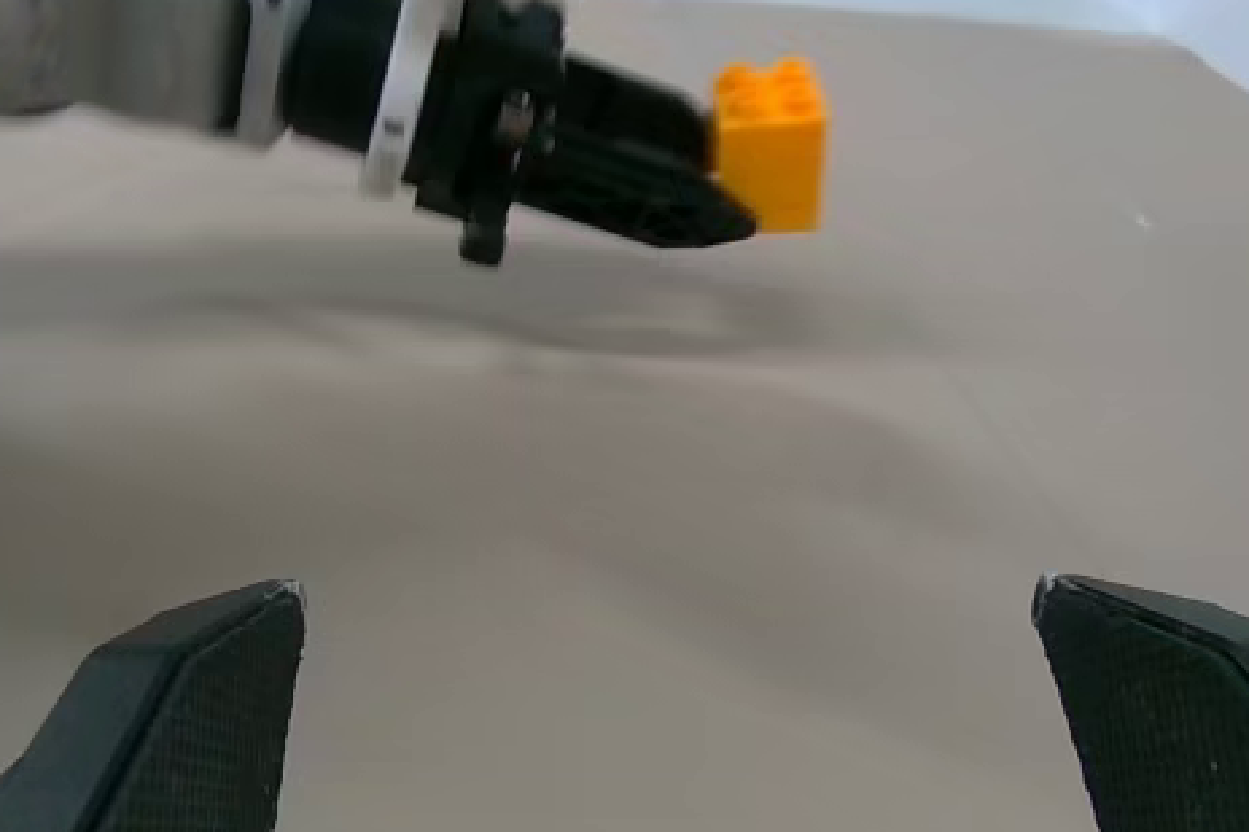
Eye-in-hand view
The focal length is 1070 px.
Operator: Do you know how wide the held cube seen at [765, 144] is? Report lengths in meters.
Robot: 0.04 m
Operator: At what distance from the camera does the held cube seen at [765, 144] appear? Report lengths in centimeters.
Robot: 33 cm
